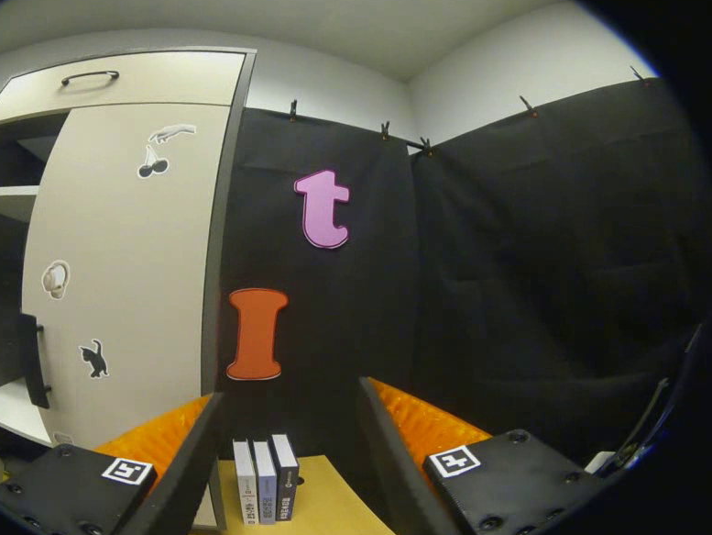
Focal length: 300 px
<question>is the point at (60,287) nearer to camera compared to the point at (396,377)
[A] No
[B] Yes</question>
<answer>B</answer>
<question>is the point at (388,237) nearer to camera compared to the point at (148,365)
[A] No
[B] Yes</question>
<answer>A</answer>
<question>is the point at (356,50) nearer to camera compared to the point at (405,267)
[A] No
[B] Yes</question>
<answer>A</answer>
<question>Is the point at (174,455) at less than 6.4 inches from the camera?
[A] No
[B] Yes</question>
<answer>B</answer>
